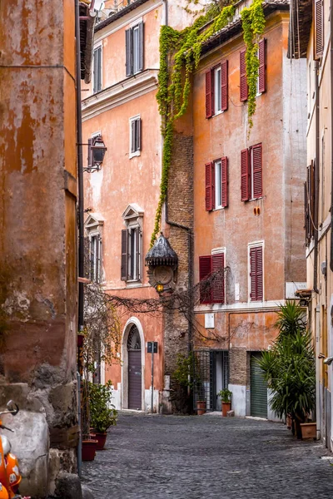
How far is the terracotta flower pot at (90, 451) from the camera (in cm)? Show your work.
Opposite edges: (89, 439), (89, 461)
Real size ≈ 35.7 cm
Size in the image = 461 − 439 = 22 px
Focal length ≈ 1130 px
Depth = focal length × real size ÷ size in the image = 1130 × 35.7 ÷ 22 = 1833.7 cm
